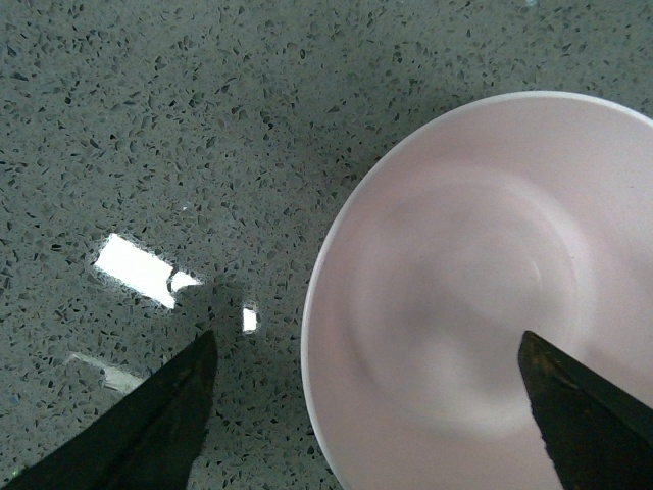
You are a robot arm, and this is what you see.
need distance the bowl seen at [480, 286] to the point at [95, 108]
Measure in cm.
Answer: 13.7 centimetres.
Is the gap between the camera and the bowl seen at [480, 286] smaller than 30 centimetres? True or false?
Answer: True.
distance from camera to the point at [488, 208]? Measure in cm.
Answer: 13.6 centimetres.
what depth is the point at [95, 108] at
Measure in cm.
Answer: 12.7 centimetres.
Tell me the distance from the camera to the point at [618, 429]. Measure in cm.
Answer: 7.0 centimetres.
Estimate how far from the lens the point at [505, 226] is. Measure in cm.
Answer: 13.6 centimetres.
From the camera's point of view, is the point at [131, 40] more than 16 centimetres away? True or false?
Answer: False.
